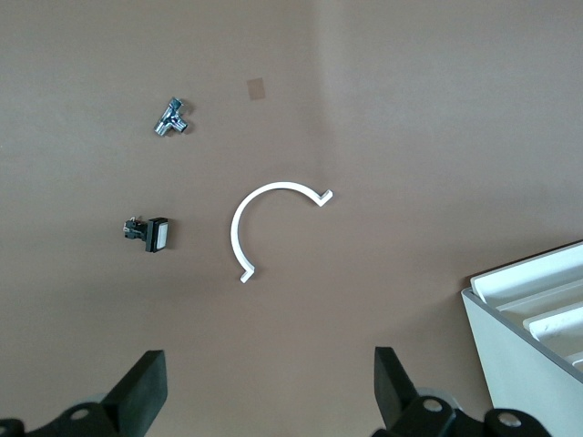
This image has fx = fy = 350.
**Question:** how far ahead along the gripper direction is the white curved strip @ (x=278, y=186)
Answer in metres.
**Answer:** Around 0.391 m to go.

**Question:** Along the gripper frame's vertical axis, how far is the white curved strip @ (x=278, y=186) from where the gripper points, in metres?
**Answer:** Estimate: 0.084 m up.

